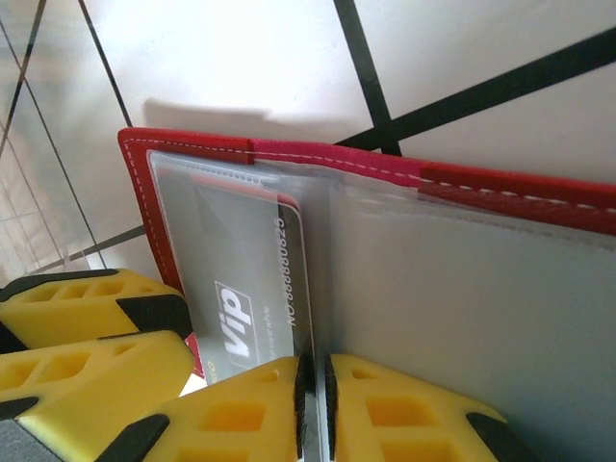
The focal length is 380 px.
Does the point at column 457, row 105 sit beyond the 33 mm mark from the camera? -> Yes
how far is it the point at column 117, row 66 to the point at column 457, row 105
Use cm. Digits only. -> 11.8
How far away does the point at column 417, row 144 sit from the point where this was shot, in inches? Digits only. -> 2.6
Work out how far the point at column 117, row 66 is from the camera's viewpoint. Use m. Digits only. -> 0.129
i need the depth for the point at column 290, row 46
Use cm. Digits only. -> 7.8
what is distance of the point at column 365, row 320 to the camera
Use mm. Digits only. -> 82
